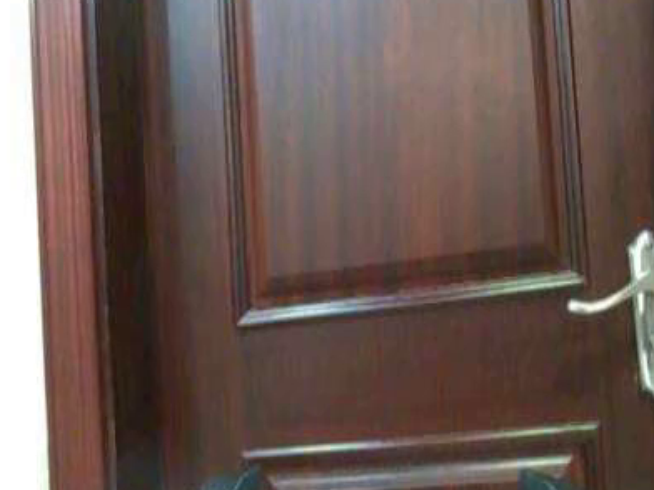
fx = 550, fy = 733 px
point column 204, row 417 observed depth:
730 mm
distance from camera to point column 556, row 307:
640 mm
sensor-to-point column 212, row 199 distance:
753 mm
camera-to-point column 187, row 215 distance:
758 mm
measured depth of point column 376, row 480:
674 mm
point column 421, row 217 depth value:
688 mm
point column 504, row 64 distance from lens:
678 mm
range point column 376, row 480 to point column 421, row 217:
258 mm
